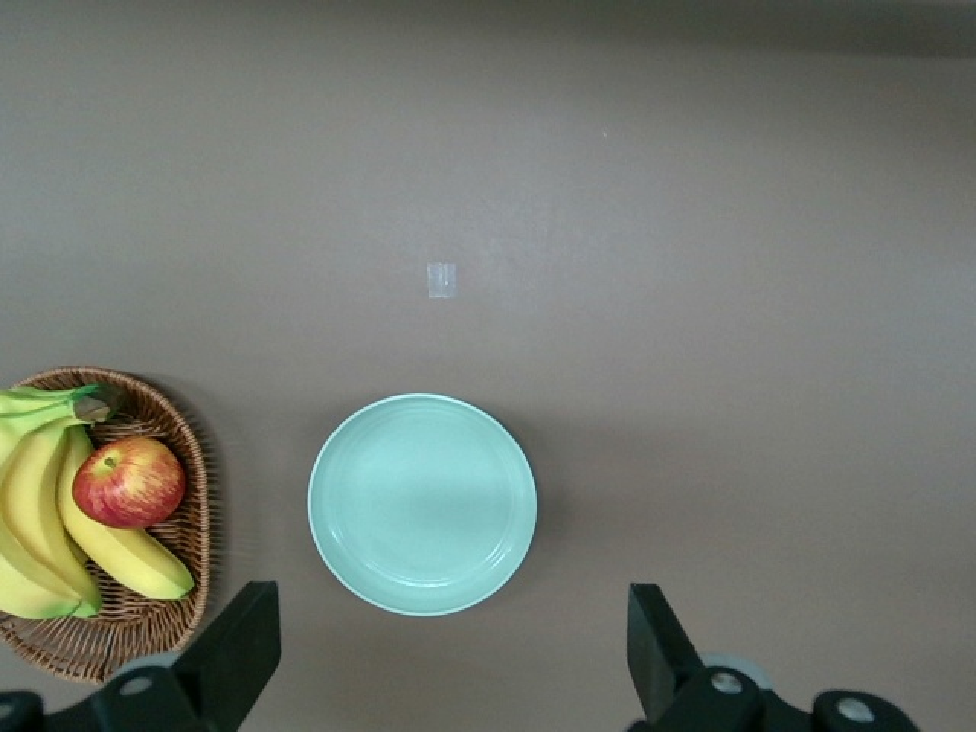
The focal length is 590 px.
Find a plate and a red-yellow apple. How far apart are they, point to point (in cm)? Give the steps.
Plate: at (421, 487), depth ≈ 52.6 cm
Red-yellow apple: at (130, 484), depth ≈ 46.2 cm
Difference in the image plane ≈ 22.3 cm
Depth difference = 52.6 − 46.2 = 6.4 cm
Total distance = √(difference in the image plane² + depth difference²) = √(22.3² + 6.4²) = 23.2 cm
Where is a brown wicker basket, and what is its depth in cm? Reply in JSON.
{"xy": [83, 648], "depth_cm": 52.9}
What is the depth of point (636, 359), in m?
0.52
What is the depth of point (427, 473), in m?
0.53
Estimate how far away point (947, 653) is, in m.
0.54
